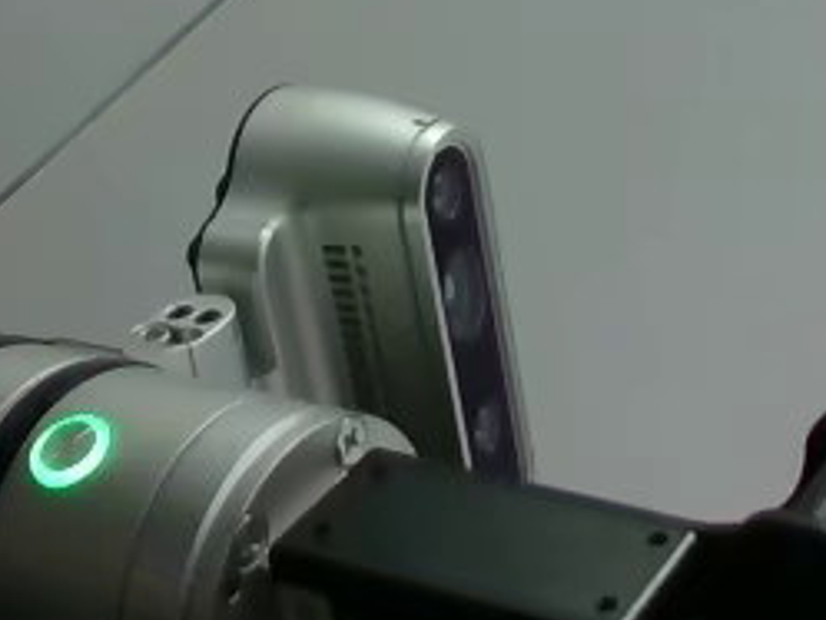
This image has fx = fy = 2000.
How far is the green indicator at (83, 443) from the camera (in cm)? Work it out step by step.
Physical size ≈ 1.5 cm
Opposite edges: (30, 471), (113, 429)
Size in the image = √((113 - 30)² + (471 - 429)²) = 93 px
Depth = focal length × physical size / size in the image = 2000 × 1.5 / 93 = 32.3 cm
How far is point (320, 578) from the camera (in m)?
0.313
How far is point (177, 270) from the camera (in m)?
0.695
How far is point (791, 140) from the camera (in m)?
0.782
